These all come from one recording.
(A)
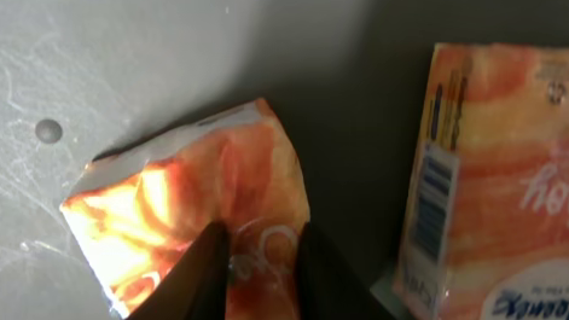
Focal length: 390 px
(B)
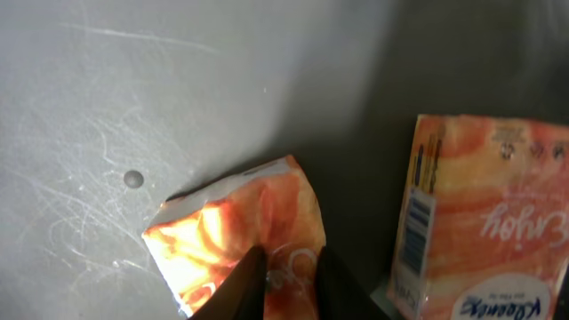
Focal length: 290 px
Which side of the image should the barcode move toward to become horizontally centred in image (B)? Left
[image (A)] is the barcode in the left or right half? Right
